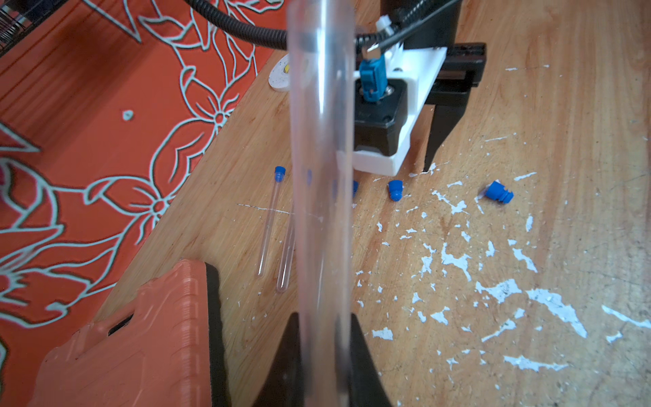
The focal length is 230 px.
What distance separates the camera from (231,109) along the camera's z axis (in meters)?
0.58

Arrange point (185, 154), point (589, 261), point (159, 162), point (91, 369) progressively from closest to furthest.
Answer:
point (589, 261), point (91, 369), point (159, 162), point (185, 154)

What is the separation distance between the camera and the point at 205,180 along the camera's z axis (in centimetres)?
46.1

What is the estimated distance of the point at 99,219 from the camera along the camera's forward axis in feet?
1.37

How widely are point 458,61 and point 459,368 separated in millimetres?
220

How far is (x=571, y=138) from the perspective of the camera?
0.22 meters

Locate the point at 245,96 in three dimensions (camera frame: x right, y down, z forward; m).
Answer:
(-0.205, -0.229, 0.555)

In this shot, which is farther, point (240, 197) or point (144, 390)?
point (240, 197)

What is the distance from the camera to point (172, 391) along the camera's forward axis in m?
0.22

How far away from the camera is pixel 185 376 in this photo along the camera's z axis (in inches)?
8.62

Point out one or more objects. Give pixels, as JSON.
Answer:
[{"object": "held tube", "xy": [320, 158]}]

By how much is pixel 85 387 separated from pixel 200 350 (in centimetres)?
15.5

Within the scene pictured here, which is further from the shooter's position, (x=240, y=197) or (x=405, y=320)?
(x=240, y=197)

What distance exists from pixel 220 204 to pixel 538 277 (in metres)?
0.43

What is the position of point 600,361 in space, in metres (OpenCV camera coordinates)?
(0.185, 0.106, 0.156)

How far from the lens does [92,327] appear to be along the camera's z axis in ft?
1.03

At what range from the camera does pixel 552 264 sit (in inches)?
7.39

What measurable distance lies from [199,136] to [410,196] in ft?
1.63
